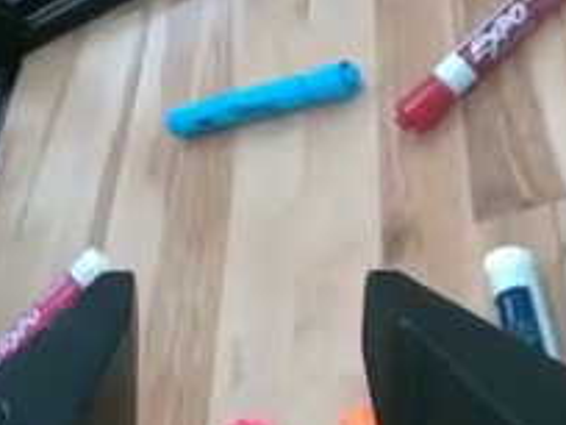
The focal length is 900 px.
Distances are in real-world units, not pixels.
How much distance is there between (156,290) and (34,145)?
211mm

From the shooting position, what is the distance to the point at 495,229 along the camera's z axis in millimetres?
390

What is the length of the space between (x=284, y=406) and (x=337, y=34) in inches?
8.74

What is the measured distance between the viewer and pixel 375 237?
0.421 meters

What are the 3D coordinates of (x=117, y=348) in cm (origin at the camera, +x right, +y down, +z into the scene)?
(-1.6, 1.3, 8.5)

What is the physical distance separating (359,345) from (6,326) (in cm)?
24.6

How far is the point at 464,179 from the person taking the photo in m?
0.413

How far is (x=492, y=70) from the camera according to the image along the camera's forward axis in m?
0.438

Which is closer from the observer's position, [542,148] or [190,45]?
[542,148]

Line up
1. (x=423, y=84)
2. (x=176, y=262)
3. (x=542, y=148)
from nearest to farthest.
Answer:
1. (x=542, y=148)
2. (x=423, y=84)
3. (x=176, y=262)

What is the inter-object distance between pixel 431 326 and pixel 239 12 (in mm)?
515

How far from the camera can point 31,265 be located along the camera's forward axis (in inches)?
22.01

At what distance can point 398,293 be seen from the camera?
102 millimetres

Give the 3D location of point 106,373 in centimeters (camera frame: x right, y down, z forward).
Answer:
(-1.6, 1.4, 8.0)

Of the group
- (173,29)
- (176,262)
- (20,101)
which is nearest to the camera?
(176,262)

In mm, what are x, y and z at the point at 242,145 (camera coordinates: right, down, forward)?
(-24, -38, 508)

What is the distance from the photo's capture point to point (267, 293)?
0.439 m

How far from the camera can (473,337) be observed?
0.295 ft

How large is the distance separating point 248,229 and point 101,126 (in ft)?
0.600

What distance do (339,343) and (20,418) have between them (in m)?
0.337

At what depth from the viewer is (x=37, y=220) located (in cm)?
58.3
